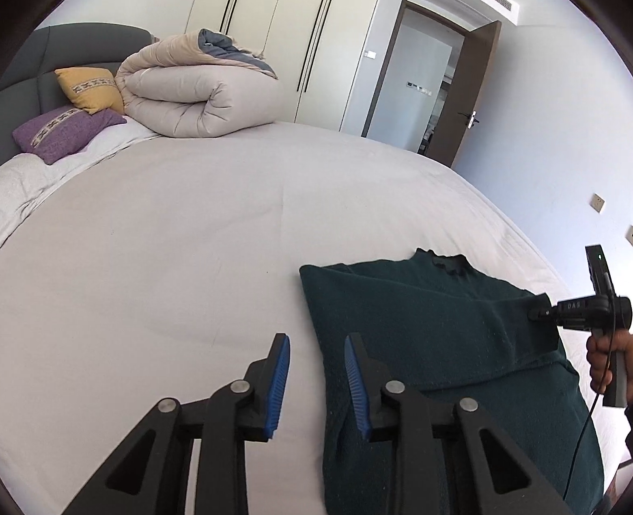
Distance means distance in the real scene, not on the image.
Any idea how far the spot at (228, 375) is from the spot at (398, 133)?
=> 388.9 cm
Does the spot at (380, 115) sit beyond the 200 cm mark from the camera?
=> yes
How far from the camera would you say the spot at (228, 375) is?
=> 18.5 cm
